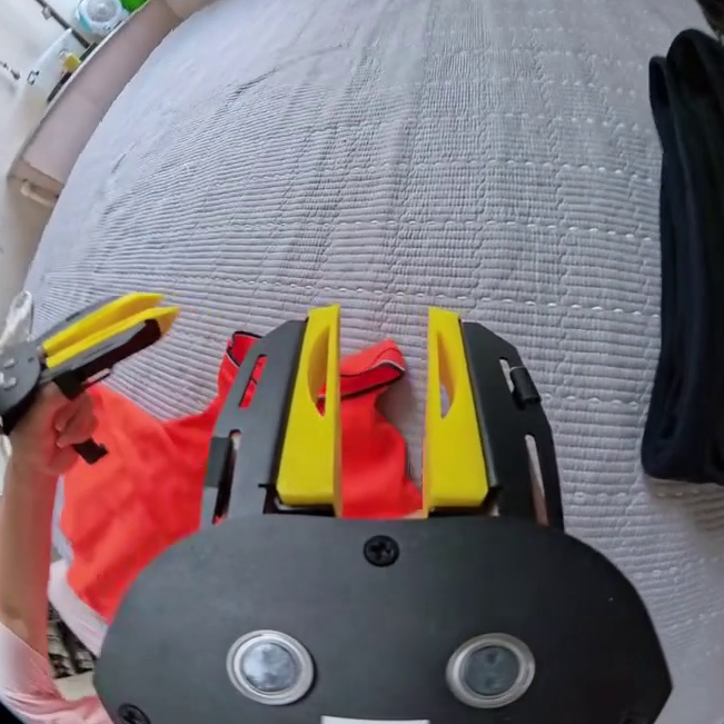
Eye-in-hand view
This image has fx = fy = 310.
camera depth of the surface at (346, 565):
4.9 cm.
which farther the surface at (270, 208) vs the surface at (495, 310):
The surface at (270, 208).
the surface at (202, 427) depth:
31.3 cm.
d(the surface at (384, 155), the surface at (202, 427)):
34.9 cm.
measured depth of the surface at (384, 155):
28.4 cm.
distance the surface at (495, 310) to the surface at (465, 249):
5.9 cm.
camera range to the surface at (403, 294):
25.9 cm.
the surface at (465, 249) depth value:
24.1 cm.
